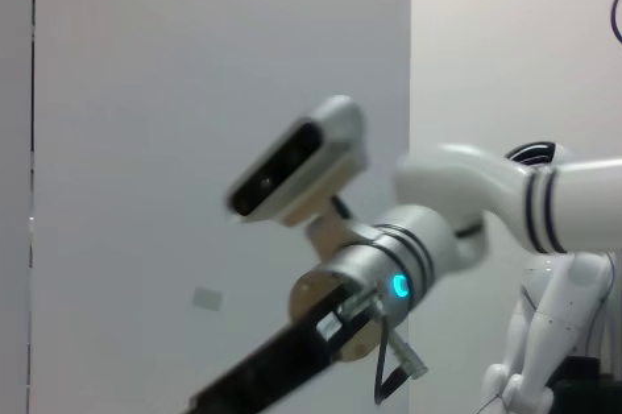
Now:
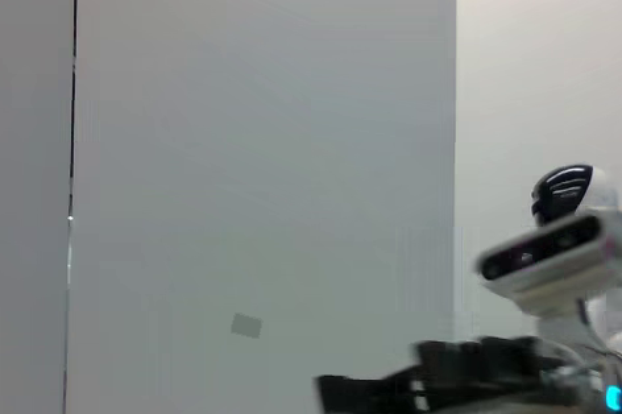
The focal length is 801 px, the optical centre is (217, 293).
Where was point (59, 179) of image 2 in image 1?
[19, 156]
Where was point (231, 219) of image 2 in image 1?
[190, 194]
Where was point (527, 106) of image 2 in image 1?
[492, 83]
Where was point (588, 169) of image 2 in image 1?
[551, 146]
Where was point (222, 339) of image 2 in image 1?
[183, 313]
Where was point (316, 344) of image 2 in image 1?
[275, 317]
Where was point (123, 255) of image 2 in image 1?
[84, 231]
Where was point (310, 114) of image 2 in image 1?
[267, 89]
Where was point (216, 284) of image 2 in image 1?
[177, 258]
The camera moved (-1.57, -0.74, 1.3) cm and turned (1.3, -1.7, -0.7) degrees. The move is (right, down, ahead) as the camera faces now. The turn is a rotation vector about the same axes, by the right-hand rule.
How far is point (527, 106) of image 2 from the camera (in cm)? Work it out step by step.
Match in image 1: (492, 83)
Lens distortion: small
With the camera's turn undone = (492, 83) rotated by (-1.3, 1.7, 0.7) degrees = (520, 104)
Disparity in x = 520 - 527 = -7 px, too small to triangulate
Estimated depth ~ 229.2 cm
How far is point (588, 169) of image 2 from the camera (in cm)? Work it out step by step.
Match in image 1: (551, 146)
Lens distortion: small
With the camera's turn undone = (551, 146) rotated by (-1.3, 1.7, 0.7) degrees = (580, 167)
Disparity in x = 580 - 588 = -8 px, too small to triangulate
Estimated depth ~ 196.1 cm
